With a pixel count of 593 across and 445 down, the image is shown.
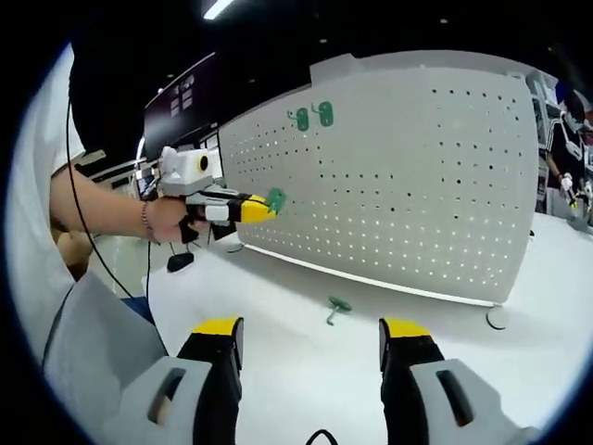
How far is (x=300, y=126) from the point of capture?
0.331 meters

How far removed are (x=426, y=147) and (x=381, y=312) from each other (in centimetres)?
26.3

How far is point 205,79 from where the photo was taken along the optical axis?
523mm

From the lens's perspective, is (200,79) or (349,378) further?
(200,79)

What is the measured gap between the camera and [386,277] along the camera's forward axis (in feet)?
1.101

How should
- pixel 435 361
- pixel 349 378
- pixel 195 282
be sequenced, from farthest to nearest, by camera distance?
pixel 195 282 > pixel 349 378 > pixel 435 361

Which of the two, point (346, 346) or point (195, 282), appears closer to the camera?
point (346, 346)

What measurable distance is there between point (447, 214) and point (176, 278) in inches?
24.89

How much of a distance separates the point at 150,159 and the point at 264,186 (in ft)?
2.791

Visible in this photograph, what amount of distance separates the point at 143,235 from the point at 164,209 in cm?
6.3

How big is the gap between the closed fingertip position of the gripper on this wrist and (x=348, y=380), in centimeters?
14.7

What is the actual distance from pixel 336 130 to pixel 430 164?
0.521ft

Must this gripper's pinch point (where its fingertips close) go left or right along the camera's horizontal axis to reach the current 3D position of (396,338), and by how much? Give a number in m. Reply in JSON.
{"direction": "right", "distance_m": 0.030}

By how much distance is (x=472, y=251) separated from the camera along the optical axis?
222 millimetres

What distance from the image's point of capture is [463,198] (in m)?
0.211

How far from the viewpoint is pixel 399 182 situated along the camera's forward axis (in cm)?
26.6

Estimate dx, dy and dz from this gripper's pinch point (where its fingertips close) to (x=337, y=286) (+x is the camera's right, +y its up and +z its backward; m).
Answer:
(0.047, -0.059, -0.244)

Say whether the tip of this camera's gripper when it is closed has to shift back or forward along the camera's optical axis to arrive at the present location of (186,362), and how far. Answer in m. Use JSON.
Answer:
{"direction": "back", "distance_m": 0.078}

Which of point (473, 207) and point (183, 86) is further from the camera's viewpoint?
point (183, 86)

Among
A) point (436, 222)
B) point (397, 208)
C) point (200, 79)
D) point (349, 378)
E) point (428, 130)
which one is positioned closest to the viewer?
point (349, 378)

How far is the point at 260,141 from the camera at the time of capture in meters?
0.405

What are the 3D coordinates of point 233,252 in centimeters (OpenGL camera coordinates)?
(-22.8, -7.6, -57.2)

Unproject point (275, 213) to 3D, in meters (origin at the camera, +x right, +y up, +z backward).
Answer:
(-0.045, 0.020, -0.270)

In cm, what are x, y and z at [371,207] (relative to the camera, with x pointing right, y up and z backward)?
(10.4, 3.4, -31.0)

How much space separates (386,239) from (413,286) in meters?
0.104

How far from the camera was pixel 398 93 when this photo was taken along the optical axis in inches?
8.29

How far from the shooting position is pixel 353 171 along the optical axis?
30.6cm
